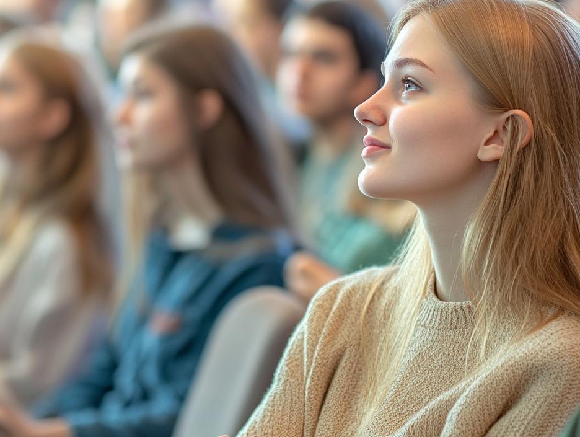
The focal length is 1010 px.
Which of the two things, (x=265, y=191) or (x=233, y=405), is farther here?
(x=265, y=191)

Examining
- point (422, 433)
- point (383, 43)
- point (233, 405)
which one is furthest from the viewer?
point (383, 43)

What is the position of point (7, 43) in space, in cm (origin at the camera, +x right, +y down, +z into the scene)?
(-73, -45, 258)

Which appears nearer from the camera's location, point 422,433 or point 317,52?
point 422,433

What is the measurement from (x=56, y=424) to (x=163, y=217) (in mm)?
508

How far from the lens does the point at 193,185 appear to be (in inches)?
79.5

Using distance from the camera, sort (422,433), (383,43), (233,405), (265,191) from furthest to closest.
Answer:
(383,43), (265,191), (233,405), (422,433)

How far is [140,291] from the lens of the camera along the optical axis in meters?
2.01

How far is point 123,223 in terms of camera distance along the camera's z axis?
222 cm

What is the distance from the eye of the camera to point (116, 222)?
7.64ft

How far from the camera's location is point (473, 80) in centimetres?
106

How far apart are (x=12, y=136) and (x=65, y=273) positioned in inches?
17.6

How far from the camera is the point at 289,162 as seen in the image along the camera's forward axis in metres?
2.17

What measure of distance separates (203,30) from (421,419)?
4.04 ft

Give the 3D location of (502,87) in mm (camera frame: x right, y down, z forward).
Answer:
(221, -136, 1052)

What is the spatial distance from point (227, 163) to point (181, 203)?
4.9 inches

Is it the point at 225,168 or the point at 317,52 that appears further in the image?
the point at 317,52

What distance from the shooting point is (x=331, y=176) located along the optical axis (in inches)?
99.2

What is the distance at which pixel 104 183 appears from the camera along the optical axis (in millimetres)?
2370

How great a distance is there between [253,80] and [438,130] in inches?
41.9

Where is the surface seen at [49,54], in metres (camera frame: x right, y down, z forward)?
(-0.60, -0.41, 2.50)

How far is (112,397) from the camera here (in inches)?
77.1

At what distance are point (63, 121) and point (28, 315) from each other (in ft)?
1.67
